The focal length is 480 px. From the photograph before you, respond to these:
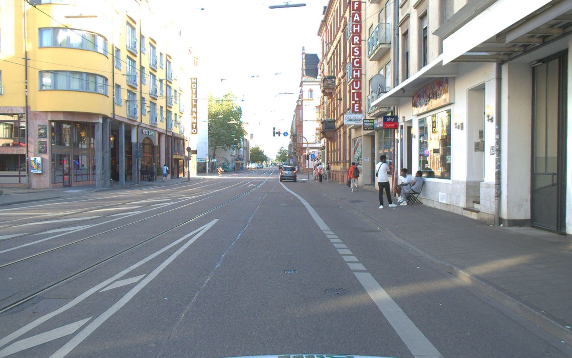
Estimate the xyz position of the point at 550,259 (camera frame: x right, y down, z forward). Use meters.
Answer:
(3.92, 1.20, 7.24)

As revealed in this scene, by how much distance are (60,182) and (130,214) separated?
72.0 feet

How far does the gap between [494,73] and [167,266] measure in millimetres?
8987

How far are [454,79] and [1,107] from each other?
30.4 metres

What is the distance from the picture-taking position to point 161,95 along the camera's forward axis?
51.8m

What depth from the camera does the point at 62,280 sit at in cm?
666

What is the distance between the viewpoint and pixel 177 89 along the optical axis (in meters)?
59.6

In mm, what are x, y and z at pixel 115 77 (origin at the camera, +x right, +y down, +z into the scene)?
(-13586, -7268, 37311)

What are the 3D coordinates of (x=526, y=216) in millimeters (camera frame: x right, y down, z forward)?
(5479, 895, 11157)

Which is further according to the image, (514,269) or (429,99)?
(429,99)

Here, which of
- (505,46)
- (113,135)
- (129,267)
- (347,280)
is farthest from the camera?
(113,135)

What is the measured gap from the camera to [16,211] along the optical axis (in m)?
17.9

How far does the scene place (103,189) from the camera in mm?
33220

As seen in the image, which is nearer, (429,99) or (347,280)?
(347,280)

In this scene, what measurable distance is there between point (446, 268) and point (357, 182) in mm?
19616

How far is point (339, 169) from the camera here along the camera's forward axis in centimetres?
4205

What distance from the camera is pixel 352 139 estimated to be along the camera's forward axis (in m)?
35.1

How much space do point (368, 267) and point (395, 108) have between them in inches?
579

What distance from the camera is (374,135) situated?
30.8 metres

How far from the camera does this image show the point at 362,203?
1931 cm

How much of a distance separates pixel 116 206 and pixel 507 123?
47.8ft

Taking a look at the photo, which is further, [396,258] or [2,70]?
[2,70]

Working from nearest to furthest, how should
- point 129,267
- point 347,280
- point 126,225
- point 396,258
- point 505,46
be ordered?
point 347,280, point 129,267, point 396,258, point 505,46, point 126,225
